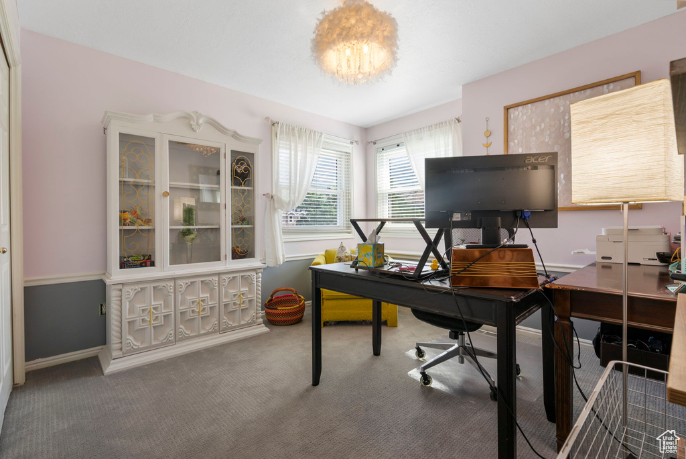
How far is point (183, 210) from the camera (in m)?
2.871
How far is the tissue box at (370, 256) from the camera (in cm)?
183.8
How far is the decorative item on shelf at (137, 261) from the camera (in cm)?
262.7
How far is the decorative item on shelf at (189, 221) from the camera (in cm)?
292.0
